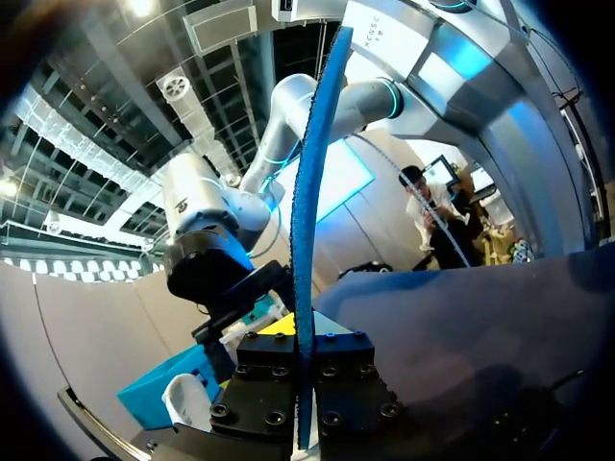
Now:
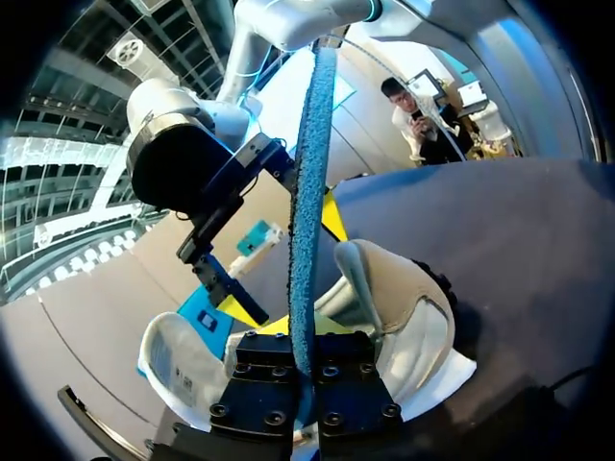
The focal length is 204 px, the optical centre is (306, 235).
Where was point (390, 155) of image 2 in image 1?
[401, 243]
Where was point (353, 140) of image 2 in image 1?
[366, 227]
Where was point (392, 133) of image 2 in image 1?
[405, 221]
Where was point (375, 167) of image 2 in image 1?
[384, 254]
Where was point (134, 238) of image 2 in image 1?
[138, 270]
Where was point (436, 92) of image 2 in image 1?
[450, 179]
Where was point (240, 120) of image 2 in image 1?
[262, 216]
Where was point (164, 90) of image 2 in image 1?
[199, 177]
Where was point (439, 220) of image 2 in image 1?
[424, 330]
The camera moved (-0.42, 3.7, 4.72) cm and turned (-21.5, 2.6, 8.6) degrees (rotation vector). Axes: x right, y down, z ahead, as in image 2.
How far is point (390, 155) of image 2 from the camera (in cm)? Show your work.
In image 1: (401, 243)
Lens distortion: too large to triangulate
Estimated depth ~ 190.3 cm
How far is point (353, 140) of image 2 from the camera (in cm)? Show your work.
In image 1: (366, 227)
Lens distortion: too large to triangulate
Estimated depth ~ 190.7 cm
